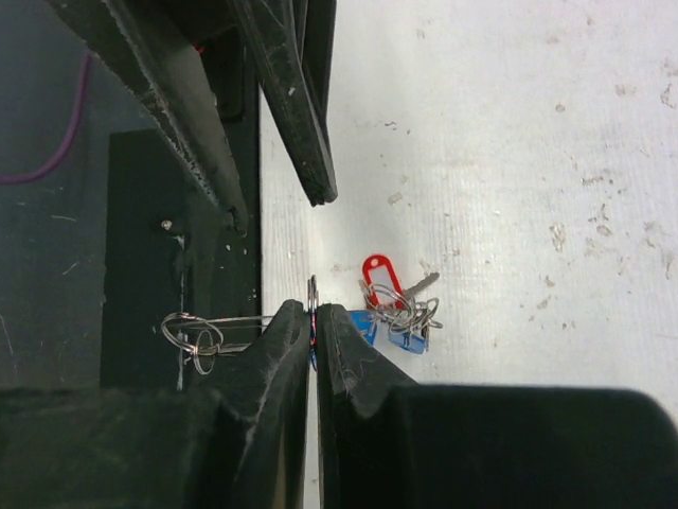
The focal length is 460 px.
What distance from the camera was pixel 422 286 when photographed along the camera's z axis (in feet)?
1.150

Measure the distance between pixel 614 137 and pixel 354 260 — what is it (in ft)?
0.715

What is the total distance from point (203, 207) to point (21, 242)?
0.566 ft

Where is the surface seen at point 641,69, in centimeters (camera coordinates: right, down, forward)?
(23.3, -14.2, 35.8)

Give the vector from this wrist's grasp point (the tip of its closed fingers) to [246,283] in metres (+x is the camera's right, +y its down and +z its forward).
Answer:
(-0.066, 0.005, 0.218)

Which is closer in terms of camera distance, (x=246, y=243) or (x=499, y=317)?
(x=499, y=317)

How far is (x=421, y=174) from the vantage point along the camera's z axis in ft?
1.197

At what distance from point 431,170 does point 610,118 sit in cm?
14.0

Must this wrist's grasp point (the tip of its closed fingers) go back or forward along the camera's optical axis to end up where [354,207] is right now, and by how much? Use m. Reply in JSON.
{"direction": "forward", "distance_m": 0.218}

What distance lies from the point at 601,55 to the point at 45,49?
1.616ft

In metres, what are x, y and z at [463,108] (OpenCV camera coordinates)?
(0.099, -0.116, 0.370)

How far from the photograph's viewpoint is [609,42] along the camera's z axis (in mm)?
365

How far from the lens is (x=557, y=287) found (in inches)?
13.36

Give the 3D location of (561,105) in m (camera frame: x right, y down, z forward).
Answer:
(0.173, -0.116, 0.361)

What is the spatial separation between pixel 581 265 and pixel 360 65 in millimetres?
234

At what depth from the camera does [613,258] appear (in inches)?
13.32

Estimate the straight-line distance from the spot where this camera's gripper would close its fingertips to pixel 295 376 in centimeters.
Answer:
5.2

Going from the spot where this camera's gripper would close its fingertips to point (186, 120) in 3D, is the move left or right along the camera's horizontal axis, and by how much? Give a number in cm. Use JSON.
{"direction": "left", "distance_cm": 3.1}

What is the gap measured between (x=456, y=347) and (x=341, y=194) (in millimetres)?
146

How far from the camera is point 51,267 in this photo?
0.388 meters

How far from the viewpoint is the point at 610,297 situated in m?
0.334

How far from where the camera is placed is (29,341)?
0.380 meters

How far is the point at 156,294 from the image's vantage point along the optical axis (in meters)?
0.374

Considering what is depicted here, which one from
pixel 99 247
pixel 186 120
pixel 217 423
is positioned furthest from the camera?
pixel 99 247

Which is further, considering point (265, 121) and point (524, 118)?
point (265, 121)

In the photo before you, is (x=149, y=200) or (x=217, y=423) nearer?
(x=217, y=423)

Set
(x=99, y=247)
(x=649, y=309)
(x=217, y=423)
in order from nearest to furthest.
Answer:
(x=217, y=423) < (x=649, y=309) < (x=99, y=247)
